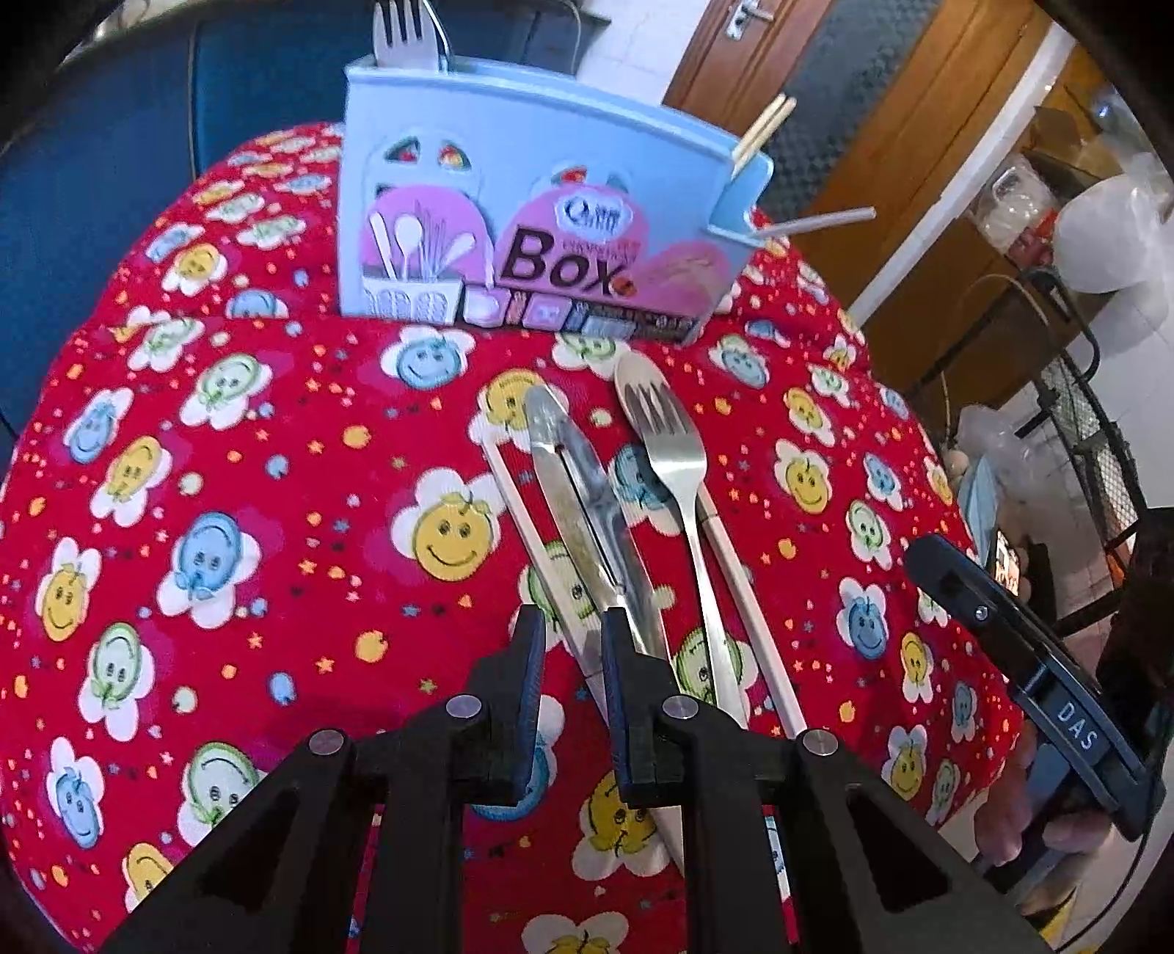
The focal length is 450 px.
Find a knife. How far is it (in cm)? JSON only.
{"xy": [572, 478], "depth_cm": 15.8}
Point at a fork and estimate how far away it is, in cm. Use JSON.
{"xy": [666, 428], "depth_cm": 17.3}
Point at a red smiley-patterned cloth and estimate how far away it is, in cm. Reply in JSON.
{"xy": [263, 538], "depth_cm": 11.8}
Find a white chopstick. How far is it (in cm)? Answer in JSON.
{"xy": [764, 647], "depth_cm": 14.5}
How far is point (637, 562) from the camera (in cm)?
14.3
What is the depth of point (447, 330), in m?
0.180
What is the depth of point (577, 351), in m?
0.195
